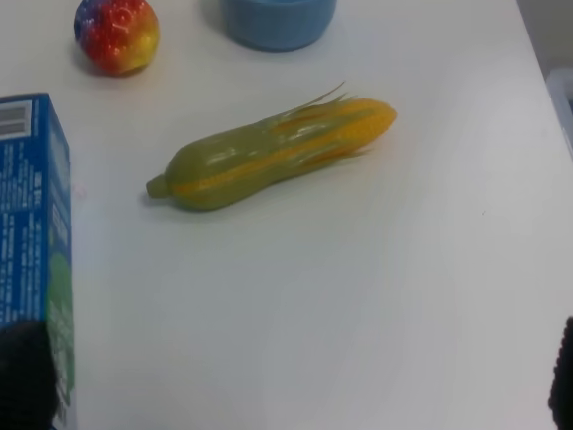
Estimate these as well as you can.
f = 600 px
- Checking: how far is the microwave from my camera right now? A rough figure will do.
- There isn't a microwave in this view.
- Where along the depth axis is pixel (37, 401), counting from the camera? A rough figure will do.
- Relative to the camera, pixel (37, 401) sits at a depth of 0.11 meters.
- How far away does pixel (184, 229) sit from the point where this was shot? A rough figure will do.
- Pixel (184, 229) is at a depth of 0.44 meters.
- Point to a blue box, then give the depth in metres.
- (24, 241), 0.35 meters
